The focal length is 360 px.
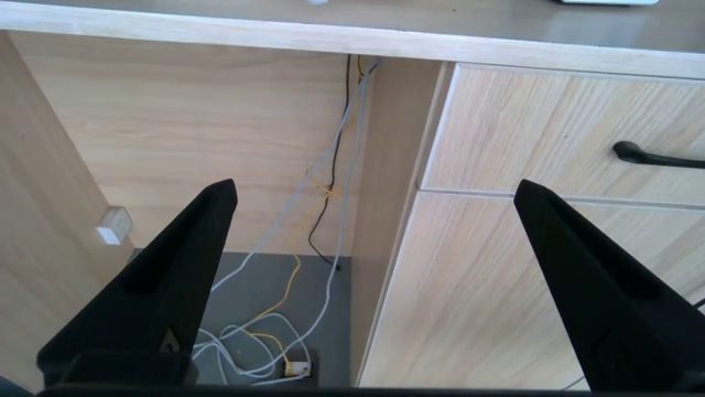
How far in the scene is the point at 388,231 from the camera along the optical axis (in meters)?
0.513

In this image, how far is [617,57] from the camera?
263mm

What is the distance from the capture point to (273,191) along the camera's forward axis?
1.006m

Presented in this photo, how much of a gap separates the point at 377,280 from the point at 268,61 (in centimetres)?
48.8

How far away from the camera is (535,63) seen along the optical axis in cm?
26.6

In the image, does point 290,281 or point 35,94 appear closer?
point 35,94

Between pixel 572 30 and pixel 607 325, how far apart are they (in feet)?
0.899

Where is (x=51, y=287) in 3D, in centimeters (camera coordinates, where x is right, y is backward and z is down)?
(-71.7, -88.0, 17.4)

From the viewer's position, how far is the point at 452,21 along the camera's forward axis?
0.268 meters

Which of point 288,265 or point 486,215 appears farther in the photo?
point 288,265

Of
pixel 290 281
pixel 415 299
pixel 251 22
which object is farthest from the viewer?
pixel 290 281

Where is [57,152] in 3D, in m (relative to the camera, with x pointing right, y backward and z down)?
(-0.682, -0.849, -0.142)

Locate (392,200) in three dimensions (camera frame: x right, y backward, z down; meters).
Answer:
(0.053, -0.479, -0.016)

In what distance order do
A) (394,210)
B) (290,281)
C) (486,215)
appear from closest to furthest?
1. (486,215)
2. (394,210)
3. (290,281)

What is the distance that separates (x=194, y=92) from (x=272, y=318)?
25.65 inches

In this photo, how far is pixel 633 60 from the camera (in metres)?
0.264

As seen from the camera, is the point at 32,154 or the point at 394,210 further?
the point at 32,154

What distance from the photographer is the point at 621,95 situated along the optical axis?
28.8 cm

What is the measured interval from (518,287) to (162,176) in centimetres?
89.8

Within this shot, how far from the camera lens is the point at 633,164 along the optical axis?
34.9 cm

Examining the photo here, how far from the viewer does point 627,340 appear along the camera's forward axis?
81 millimetres

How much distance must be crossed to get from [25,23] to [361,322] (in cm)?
67.7

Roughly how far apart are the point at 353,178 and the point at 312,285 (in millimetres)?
387
